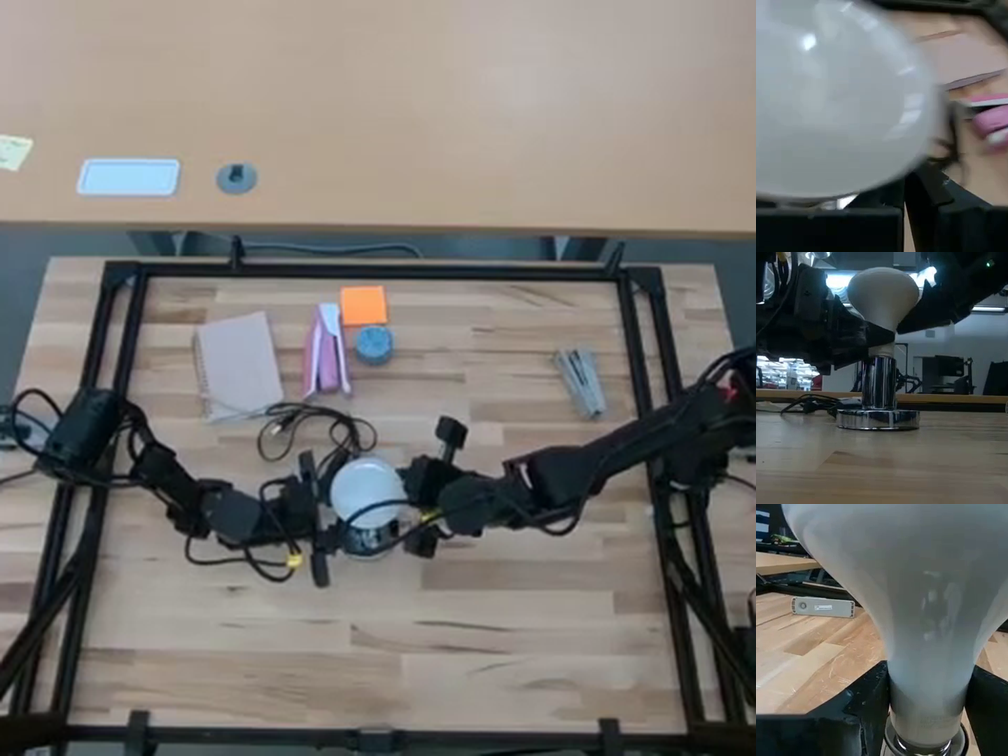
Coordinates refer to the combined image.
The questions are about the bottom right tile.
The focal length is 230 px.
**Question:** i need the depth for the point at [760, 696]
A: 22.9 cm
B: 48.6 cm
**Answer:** A

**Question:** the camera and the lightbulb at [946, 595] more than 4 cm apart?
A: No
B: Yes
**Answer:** B

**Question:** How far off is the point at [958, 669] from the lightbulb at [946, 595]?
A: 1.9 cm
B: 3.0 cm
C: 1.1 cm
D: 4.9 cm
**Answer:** B

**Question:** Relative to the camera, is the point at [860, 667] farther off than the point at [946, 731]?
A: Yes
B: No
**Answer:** A

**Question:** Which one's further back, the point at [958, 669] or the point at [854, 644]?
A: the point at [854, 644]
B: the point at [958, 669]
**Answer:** A

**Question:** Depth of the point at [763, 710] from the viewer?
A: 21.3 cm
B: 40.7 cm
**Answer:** A

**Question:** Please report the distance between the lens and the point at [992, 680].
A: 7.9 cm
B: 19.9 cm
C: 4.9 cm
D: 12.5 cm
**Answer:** A

